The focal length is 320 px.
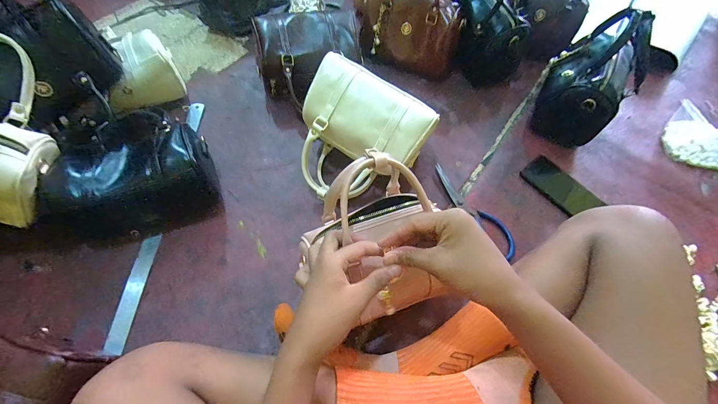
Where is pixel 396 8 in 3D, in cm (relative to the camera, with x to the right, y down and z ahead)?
(8.9, -45.3, 75.7)

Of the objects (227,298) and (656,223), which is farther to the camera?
(227,298)

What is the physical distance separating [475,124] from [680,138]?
1.513ft

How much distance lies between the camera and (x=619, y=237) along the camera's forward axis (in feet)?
1.354

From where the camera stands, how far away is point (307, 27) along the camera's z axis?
696mm

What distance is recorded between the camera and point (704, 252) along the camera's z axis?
0.625 m

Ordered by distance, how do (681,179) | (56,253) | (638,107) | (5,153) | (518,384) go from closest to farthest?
(518,384) → (5,153) → (56,253) → (681,179) → (638,107)

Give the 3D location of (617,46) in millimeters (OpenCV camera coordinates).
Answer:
(496, -299, 623)

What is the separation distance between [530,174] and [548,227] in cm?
11.6

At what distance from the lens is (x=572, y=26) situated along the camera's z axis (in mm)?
788

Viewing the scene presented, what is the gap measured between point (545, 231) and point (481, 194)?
136 millimetres

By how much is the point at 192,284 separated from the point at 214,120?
1.222 ft

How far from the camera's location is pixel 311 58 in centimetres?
68.6

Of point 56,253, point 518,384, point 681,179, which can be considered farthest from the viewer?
point 681,179

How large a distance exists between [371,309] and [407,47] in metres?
0.639

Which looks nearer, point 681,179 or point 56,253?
point 56,253

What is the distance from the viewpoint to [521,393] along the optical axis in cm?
39.3

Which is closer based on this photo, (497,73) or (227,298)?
(227,298)

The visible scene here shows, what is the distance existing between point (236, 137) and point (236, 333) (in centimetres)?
41.1

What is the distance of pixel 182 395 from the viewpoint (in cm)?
30.5

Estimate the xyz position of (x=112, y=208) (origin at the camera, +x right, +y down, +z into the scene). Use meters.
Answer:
(-0.402, 0.011, 0.530)

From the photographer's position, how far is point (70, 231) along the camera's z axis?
534mm

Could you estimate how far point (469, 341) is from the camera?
428 millimetres
